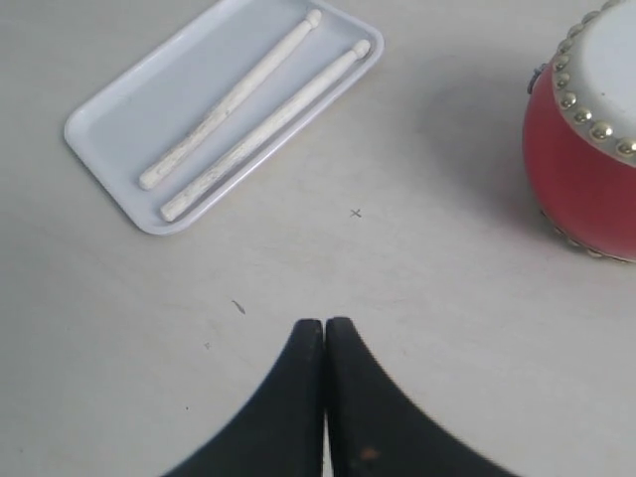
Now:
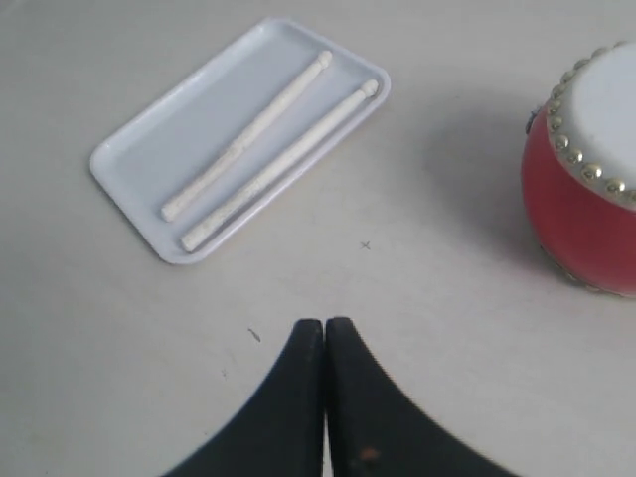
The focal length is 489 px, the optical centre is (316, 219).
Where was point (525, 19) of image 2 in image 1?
out of view
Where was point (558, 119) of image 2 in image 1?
[566, 76]
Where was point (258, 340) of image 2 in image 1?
[243, 312]
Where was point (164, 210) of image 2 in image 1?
[142, 178]
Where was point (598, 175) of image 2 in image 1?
[608, 134]
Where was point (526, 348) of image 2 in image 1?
[523, 319]
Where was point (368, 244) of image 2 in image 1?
[358, 212]
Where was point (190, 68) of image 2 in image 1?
[170, 27]
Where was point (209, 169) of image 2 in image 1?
[191, 134]
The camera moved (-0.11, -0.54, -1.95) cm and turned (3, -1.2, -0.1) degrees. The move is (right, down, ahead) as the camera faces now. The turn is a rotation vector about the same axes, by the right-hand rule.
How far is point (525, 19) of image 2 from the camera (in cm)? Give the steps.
Match in image 1: out of view, so can't triangulate
Depth: about 46.3 cm
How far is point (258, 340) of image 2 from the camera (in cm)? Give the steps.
Match in image 1: (243, 312)
Lens distortion: small
With the camera's turn undone = (243, 312) rotated by (-3, 1.2, 0.1) degrees = (252, 338)
Disparity in x = 252 - 258 = -6 px, too small to triangulate
Depth: about 35.8 cm
